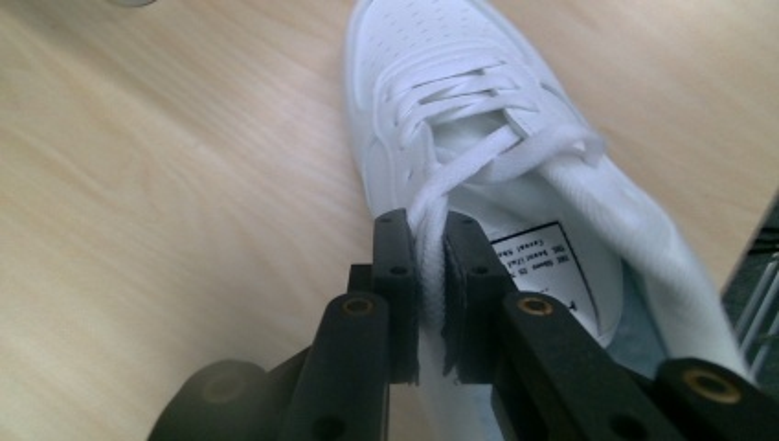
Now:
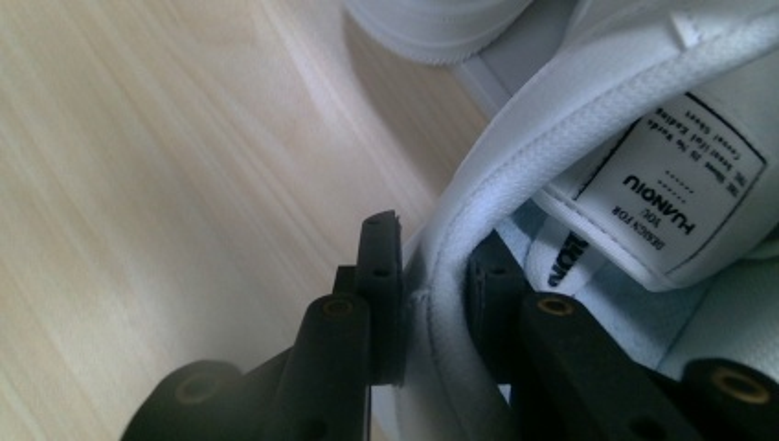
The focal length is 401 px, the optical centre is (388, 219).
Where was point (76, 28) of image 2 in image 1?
out of view
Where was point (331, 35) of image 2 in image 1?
out of view
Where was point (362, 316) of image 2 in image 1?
on the gripper
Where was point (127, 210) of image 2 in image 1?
out of view
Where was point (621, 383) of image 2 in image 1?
on the gripper
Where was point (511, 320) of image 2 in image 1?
on the gripper
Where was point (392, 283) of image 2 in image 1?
on the gripper
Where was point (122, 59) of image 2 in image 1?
out of view
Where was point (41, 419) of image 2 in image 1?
out of view
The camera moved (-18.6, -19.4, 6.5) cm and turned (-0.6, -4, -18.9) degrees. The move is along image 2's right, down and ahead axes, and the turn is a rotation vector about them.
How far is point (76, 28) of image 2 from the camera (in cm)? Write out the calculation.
In image 1: out of view, so can't triangulate
Estimated depth ≈ 18.9 cm
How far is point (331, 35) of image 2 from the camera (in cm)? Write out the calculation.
In image 1: out of view, so can't triangulate
Estimated depth ≈ 19.0 cm
